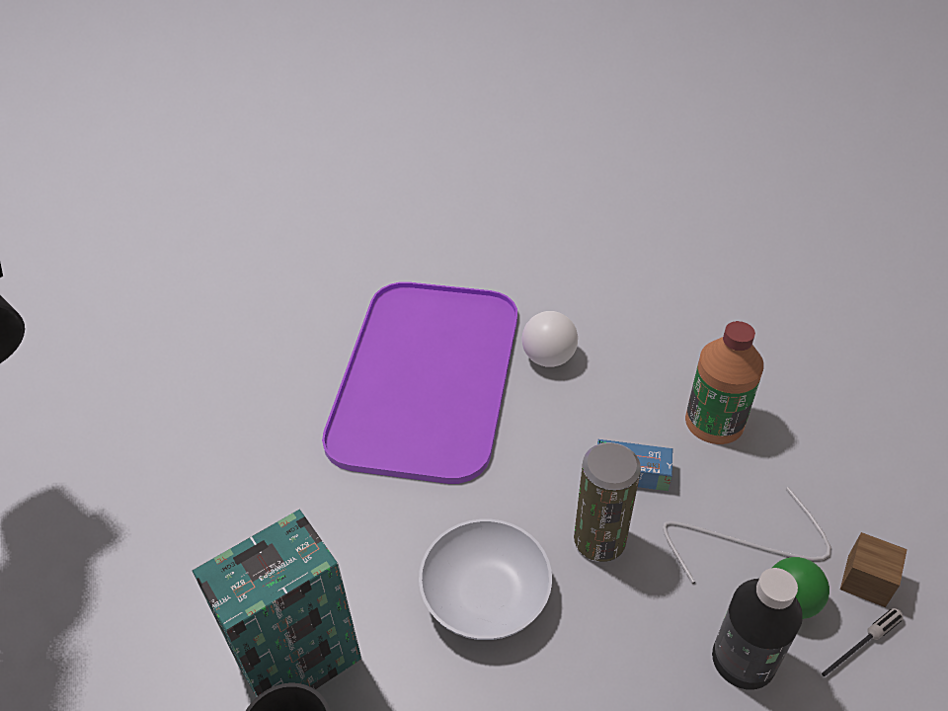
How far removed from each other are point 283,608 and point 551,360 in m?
0.463

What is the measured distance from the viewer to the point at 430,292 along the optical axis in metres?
1.170

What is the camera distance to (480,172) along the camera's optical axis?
1.357m

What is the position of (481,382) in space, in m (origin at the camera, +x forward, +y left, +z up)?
(1.061, -0.009, -0.032)

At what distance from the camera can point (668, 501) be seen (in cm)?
94.5

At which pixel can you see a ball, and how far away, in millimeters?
(549, 339), 1033 millimeters

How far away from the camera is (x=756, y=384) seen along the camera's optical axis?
93.8cm

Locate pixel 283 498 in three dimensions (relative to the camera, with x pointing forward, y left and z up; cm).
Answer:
(95.7, 20.4, -15.3)

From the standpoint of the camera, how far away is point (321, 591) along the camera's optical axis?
71.6cm

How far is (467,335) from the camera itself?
43.91 inches

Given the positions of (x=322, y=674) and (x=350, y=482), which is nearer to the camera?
(x=322, y=674)

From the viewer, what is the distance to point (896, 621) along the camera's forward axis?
836 mm

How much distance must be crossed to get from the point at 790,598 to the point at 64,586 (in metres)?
0.685

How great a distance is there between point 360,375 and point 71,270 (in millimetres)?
461

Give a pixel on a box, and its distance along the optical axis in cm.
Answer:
(281, 606), 69.4 cm

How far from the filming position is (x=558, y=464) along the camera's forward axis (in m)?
0.981

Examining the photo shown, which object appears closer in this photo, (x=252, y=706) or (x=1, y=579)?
(x=252, y=706)

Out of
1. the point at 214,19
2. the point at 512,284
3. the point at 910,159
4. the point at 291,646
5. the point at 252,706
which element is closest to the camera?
the point at 252,706

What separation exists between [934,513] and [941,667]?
17.3 cm
